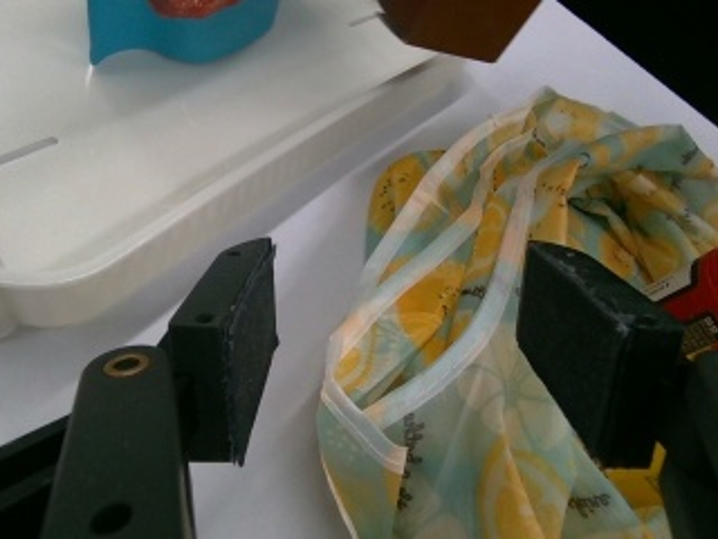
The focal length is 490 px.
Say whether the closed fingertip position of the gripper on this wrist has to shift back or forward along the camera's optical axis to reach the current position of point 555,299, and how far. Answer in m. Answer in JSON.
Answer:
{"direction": "back", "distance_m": 0.024}

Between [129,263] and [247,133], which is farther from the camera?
[247,133]

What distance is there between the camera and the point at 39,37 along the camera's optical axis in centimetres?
20.4

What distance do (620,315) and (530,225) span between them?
3.82 inches

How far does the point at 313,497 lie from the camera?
0.16m

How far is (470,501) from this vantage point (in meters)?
0.12

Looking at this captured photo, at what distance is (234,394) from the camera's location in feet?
0.25

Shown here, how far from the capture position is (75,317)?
0.479ft

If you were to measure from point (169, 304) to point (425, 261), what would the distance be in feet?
0.30

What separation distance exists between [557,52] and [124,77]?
36.2 centimetres

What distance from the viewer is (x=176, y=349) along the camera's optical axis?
7.2 cm

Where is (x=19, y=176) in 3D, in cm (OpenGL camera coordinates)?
(-12.1, 3.3, -16.8)

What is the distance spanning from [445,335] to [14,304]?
0.404 ft

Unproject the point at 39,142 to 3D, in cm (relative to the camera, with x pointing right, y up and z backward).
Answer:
(-12.0, 4.8, -17.8)

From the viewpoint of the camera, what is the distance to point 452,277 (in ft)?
0.56

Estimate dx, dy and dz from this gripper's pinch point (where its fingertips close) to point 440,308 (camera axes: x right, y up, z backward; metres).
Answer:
(0.019, -0.006, -0.047)

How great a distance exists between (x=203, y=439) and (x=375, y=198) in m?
0.17

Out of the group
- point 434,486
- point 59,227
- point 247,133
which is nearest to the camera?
point 434,486

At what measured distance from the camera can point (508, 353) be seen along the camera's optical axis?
143 mm

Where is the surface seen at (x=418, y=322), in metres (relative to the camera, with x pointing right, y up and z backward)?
(0.019, -0.017, -0.154)

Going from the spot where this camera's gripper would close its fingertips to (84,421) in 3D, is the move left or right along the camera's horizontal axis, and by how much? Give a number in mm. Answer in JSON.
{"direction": "left", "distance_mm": 41}

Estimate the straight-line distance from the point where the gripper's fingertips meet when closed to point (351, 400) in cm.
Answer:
4.1

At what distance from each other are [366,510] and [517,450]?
42 mm

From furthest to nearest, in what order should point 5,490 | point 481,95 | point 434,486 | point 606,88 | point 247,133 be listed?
1. point 606,88
2. point 481,95
3. point 247,133
4. point 434,486
5. point 5,490

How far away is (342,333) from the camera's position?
0.493ft

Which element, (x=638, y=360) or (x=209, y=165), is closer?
(x=638, y=360)

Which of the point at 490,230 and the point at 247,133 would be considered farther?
the point at 247,133
